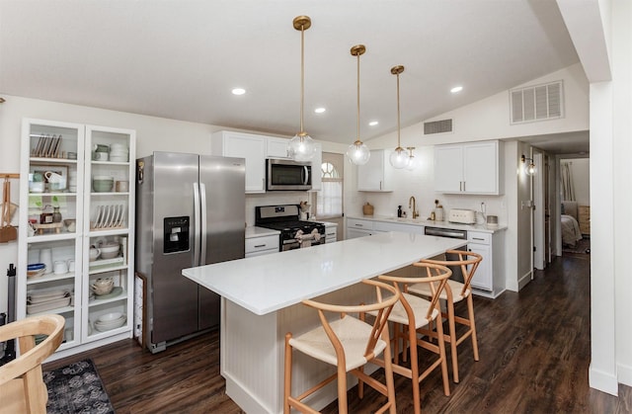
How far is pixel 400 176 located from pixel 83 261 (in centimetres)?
461

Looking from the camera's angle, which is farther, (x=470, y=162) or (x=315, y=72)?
(x=470, y=162)

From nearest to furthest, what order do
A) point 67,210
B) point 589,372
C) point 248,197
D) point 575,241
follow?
point 589,372 < point 67,210 < point 248,197 < point 575,241

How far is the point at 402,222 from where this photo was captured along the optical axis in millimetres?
4883

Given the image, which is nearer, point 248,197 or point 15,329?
point 15,329

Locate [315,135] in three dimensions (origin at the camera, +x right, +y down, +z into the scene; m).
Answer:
(-0.01, -1.13, 5.11)

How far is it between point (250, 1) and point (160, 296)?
2454 mm

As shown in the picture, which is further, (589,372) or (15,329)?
(589,372)

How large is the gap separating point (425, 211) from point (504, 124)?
1.75 meters

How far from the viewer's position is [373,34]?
8.42 ft

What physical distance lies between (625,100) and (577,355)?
6.81 feet

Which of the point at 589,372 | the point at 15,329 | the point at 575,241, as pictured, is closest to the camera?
the point at 15,329

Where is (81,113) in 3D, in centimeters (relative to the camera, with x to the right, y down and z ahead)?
(-221, -88, 302)

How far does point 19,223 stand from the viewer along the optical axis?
2557 millimetres

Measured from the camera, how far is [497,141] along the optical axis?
423 cm

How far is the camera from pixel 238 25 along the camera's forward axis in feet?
7.36

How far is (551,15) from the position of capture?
8.34 feet

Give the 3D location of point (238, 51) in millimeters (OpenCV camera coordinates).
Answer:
(-619, -1238, 2564)

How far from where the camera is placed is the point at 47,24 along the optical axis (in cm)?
198

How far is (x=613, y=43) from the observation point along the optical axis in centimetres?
241

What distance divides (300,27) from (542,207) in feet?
17.0

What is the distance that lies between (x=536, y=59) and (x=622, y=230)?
6.54 ft

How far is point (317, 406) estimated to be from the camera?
2.04m
